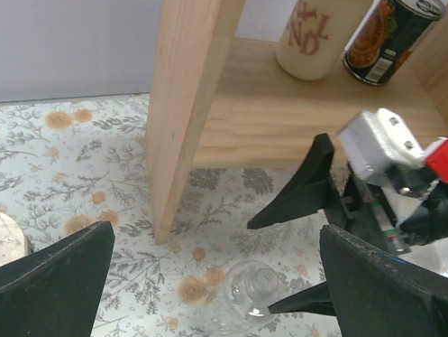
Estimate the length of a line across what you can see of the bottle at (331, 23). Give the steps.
Actual span ≈ 7.3 cm
Endpoints: (296, 5), (353, 34)
Span in the image = sqrt((353 - 296)^2 + (34 - 5)^2) = 64 px
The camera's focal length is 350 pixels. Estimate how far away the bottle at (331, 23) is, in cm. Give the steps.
Distance from the camera = focal length * actual span / span in the image = 350 * 7.3 / 64 = 39.9 cm
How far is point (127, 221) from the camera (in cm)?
52.4
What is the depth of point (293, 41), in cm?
42.2
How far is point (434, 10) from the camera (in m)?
0.413
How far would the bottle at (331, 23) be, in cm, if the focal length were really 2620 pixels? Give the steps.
Distance from the camera = focal length * actual span / span in the image = 2620 * 7.3 / 64 = 298.8 cm
